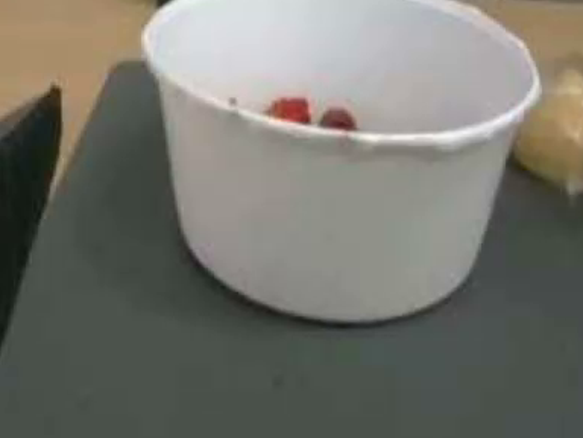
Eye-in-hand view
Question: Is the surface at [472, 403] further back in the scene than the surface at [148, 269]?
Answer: Nope.

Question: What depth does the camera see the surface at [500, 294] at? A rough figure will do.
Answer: Approximately 434 millimeters.

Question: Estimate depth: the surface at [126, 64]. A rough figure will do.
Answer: Approximately 666 millimeters.

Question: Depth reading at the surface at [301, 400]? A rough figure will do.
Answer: Approximately 371 millimeters.

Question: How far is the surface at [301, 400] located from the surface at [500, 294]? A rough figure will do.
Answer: Approximately 137 millimeters.

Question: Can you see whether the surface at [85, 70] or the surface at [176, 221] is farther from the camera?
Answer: The surface at [85, 70].

